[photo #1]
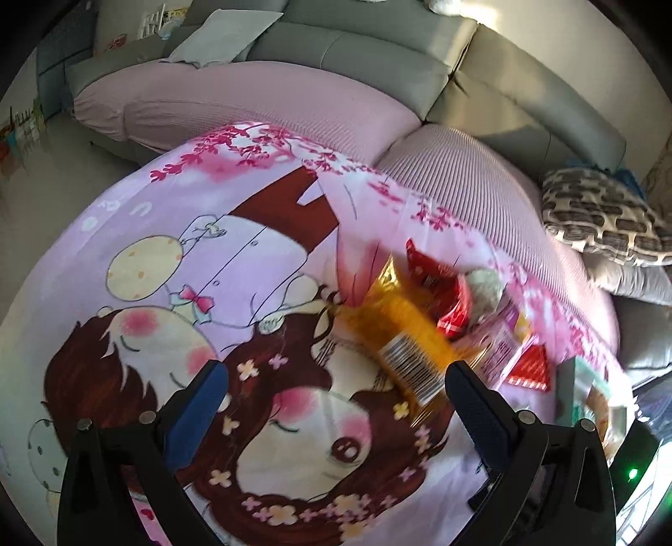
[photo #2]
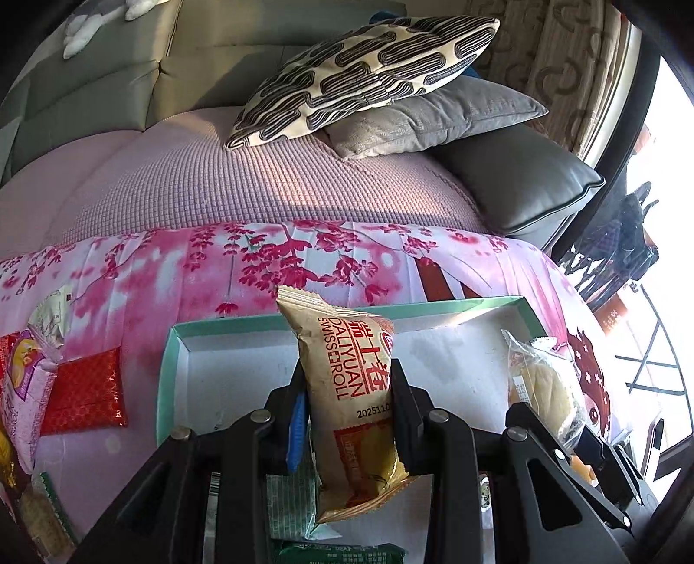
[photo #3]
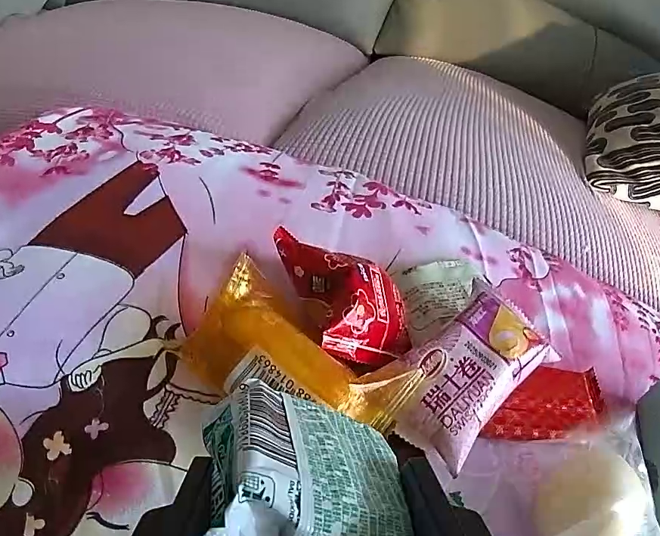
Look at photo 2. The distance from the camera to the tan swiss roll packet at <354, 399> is 91 mm.
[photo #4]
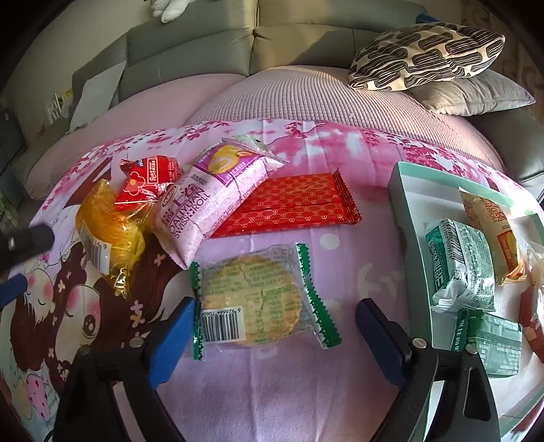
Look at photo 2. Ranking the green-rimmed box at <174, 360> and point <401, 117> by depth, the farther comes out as point <401, 117>.
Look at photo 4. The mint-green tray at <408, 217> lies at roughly 119 mm from the camera.
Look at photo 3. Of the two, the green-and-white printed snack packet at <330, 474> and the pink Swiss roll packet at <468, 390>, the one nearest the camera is the green-and-white printed snack packet.
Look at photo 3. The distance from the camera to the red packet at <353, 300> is 212 mm.
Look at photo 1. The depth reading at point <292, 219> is 219 mm.
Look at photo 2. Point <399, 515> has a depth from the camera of 117 mm.
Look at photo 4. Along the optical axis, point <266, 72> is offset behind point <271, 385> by 425 mm.
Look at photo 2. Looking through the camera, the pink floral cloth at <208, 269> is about 196 mm away.
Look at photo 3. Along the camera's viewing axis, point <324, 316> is 210 mm out.
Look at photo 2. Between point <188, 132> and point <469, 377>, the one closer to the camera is point <469, 377>.
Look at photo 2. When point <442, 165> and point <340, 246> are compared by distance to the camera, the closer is point <340, 246>.
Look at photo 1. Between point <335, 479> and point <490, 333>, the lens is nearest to point <335, 479>.
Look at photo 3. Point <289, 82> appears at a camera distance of 596 mm.
